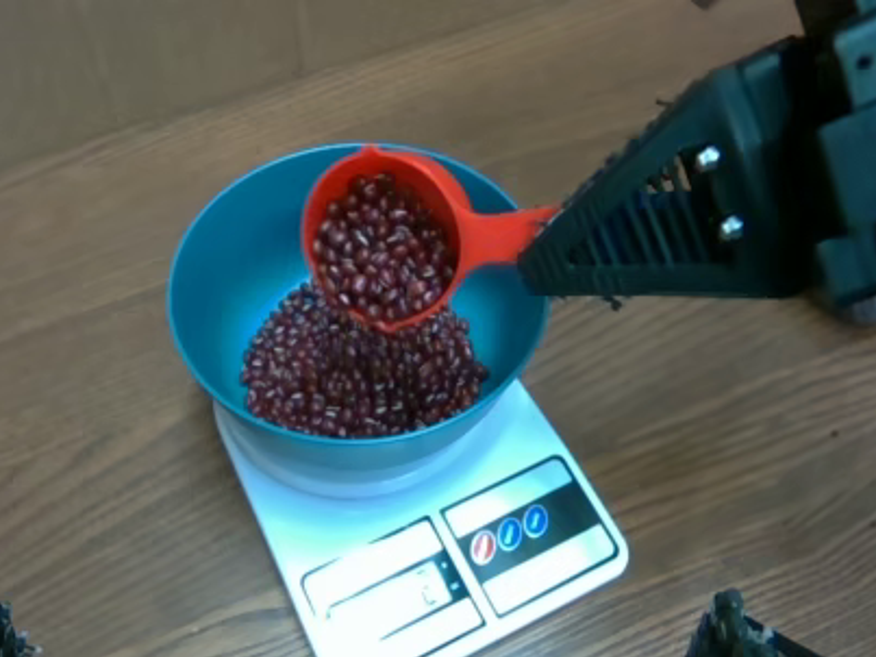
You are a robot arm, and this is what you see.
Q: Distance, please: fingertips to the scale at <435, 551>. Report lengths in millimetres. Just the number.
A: 239
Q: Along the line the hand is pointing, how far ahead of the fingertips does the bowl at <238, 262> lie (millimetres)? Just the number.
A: 277
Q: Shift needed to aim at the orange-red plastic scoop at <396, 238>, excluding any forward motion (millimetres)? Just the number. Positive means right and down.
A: (12, -9)
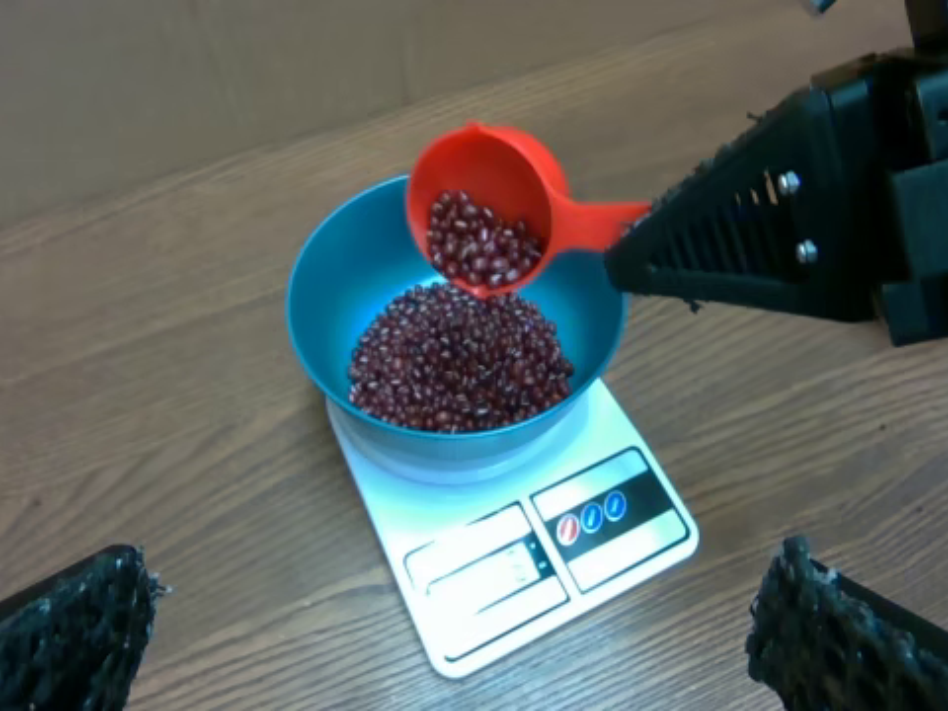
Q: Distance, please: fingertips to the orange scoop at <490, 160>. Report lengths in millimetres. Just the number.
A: 180
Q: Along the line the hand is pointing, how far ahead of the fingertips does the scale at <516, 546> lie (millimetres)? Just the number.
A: 181
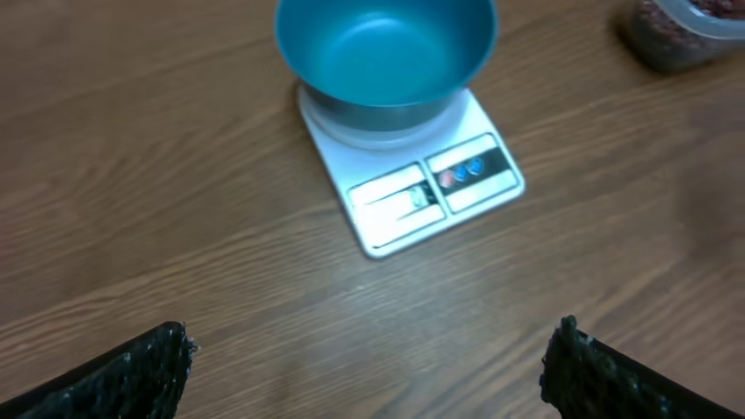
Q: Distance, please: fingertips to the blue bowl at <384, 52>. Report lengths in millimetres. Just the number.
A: 307
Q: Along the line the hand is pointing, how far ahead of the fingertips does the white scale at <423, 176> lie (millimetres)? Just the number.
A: 235
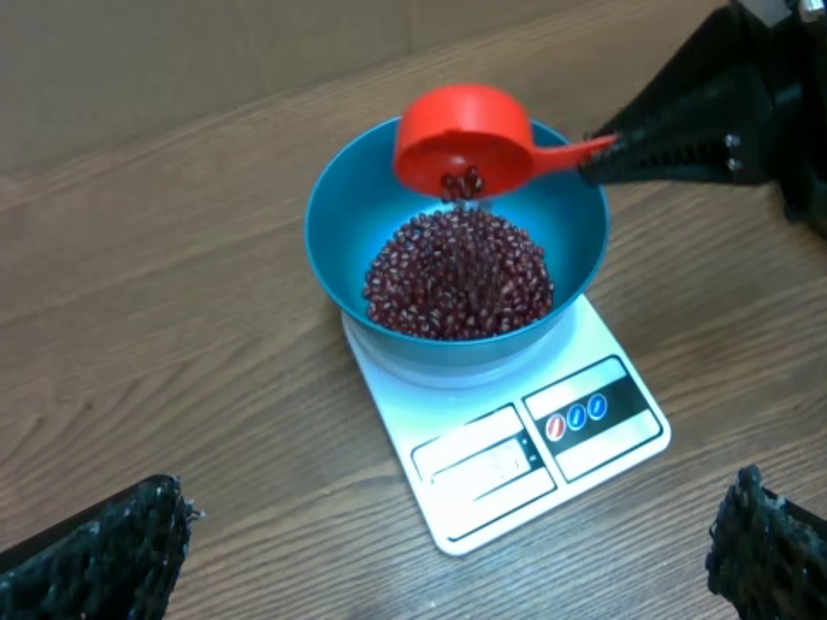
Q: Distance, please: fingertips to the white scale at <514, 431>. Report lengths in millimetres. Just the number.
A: 236
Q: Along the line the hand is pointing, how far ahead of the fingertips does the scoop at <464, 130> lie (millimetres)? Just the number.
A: 164
